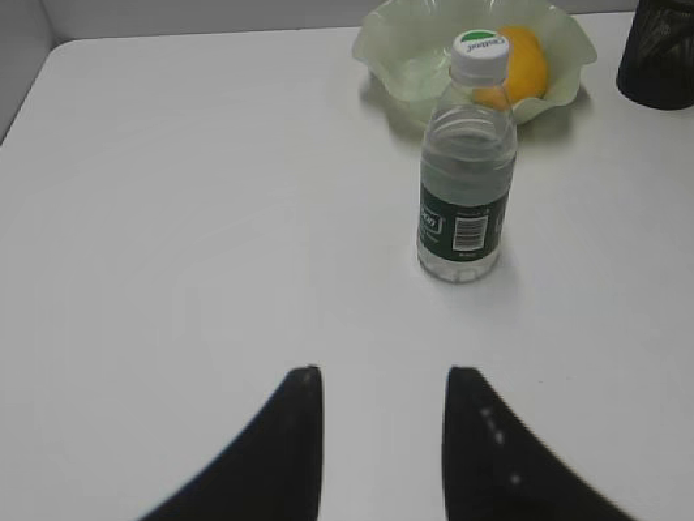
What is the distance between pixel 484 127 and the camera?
363 mm

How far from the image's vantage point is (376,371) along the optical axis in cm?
40.2

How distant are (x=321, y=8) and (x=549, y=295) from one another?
420 millimetres

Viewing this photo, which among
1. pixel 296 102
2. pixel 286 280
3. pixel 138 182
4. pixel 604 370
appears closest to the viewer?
pixel 604 370

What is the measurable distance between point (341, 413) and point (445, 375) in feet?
0.225

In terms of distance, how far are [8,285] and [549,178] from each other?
1.364 ft

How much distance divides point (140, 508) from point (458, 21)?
51.9 cm

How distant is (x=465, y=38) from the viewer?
1.143 ft

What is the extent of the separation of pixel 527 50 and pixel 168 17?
37.6 centimetres

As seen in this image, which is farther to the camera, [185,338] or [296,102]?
[296,102]

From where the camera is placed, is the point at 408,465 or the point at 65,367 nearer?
the point at 408,465

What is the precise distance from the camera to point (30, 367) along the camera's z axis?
0.415 m

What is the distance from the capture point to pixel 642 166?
0.524 meters

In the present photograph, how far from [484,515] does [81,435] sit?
348mm

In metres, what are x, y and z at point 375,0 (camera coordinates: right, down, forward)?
(0.030, -0.278, 0.681)

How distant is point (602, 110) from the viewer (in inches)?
22.75

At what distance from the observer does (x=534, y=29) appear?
0.606m

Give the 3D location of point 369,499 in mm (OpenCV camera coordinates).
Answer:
(12, 127, 348)

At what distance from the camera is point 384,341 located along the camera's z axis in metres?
0.416

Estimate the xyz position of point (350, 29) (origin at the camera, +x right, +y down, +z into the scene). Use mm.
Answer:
(4, -251, 694)

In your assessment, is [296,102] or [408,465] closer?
[408,465]

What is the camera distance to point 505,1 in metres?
0.625

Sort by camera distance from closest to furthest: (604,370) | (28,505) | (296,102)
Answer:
(28,505) < (604,370) < (296,102)
